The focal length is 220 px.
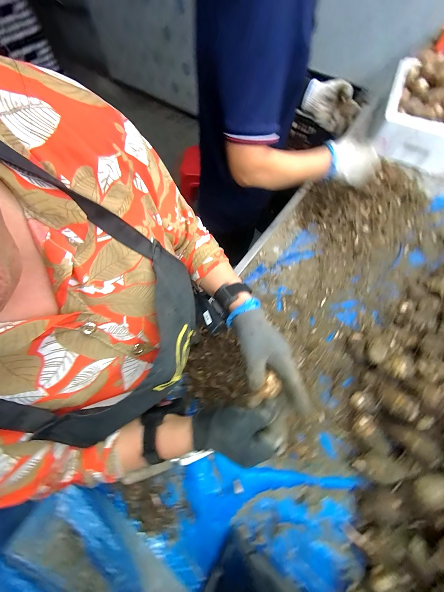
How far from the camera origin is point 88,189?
7.17 inches

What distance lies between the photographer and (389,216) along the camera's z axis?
0.648m

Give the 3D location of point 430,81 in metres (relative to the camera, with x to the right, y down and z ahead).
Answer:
(0.717, -0.739, 0.753)

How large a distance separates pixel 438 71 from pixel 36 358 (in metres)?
1.369

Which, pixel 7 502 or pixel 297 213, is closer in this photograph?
pixel 7 502

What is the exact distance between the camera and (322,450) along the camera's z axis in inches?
16.37

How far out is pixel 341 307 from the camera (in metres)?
0.545

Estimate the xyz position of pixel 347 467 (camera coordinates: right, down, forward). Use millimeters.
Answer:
(229, 313, 400)

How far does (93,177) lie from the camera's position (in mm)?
181

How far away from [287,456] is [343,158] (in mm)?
674

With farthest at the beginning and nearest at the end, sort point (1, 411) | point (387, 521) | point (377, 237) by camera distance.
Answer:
1. point (377, 237)
2. point (387, 521)
3. point (1, 411)

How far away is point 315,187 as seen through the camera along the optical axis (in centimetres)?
69.2

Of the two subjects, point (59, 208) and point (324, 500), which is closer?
point (59, 208)

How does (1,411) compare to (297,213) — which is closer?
(1,411)

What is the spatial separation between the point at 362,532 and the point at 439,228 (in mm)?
800

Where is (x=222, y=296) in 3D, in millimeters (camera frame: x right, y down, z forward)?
(0, 0, 362)

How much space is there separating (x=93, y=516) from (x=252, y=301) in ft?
1.342

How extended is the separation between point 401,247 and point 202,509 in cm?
78.3

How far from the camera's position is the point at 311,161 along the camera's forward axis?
494 millimetres

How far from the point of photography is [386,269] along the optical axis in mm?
607

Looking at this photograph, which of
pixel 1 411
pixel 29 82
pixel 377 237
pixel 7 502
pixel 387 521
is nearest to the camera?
pixel 29 82

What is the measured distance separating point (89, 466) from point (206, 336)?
27.8 cm

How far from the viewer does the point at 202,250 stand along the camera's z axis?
375 millimetres
